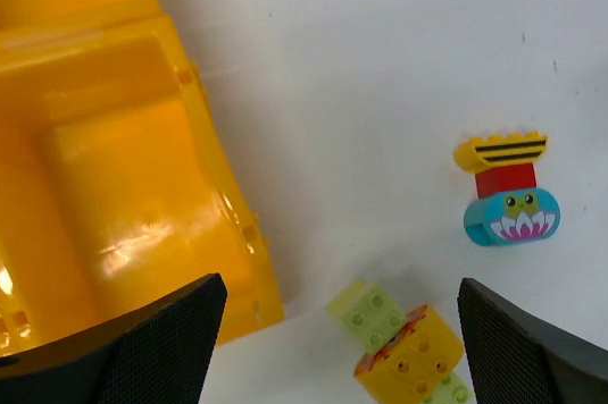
Q: After mirroring the image top-to-bottom, is the yellow lego at pixel [405, 372] on the right or left side?
A: left
B: right
A: B
Q: Sideways bump of the lime green studded brick at pixel [444, 403] with the gripper: trailing edge is right or left, camera view?
A: left
B: right
A: A
Q: Would cropping away the left half of this picture keep the lime green studded brick at pixel [444, 403] in view?
A: yes
B: no
A: A
